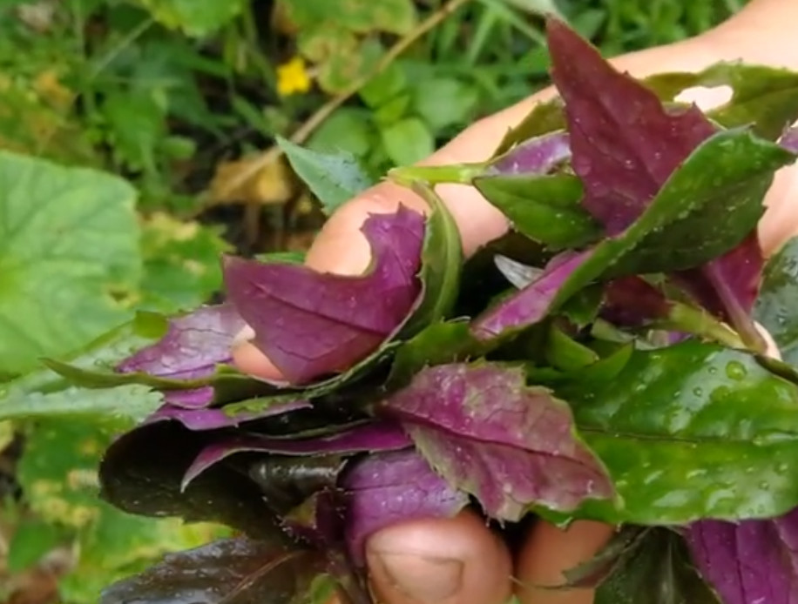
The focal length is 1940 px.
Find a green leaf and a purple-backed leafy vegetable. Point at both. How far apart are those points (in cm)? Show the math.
Green leaf: pixel (436, 265), depth ≈ 32.1 cm
Purple-backed leafy vegetable: pixel (500, 438), depth ≈ 30.3 cm
Offset in the image plane ≈ 2.9 cm
Depth offset = 32.1 − 30.3 = 1.8 cm
Distance = √(offset in the image plane² + depth offset²) = √(2.9² + 1.8²) = 3.4 cm
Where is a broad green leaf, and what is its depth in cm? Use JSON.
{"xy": [543, 207], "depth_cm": 31.4}
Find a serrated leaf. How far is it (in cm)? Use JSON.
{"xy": [328, 174], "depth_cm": 36.7}
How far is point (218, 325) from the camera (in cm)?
34.4
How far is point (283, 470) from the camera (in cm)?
32.2
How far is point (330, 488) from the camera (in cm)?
32.3
